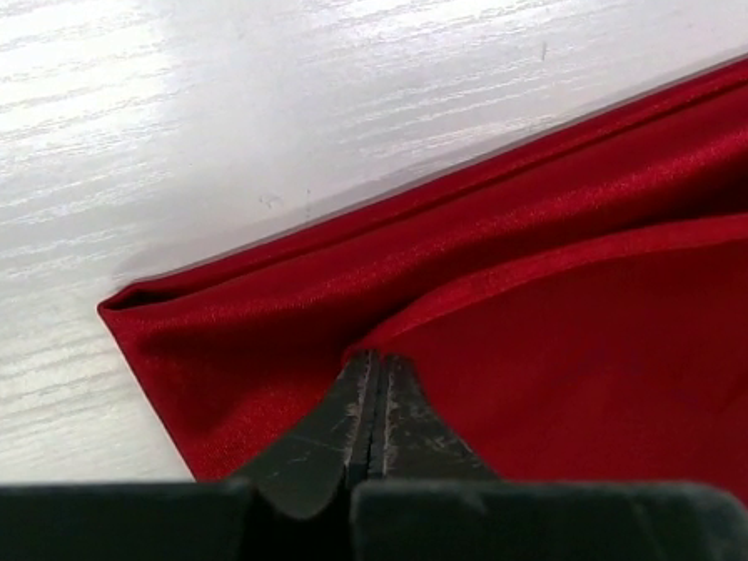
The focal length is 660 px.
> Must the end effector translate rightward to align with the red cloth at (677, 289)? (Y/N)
Y
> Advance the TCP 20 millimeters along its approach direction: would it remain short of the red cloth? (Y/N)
Y
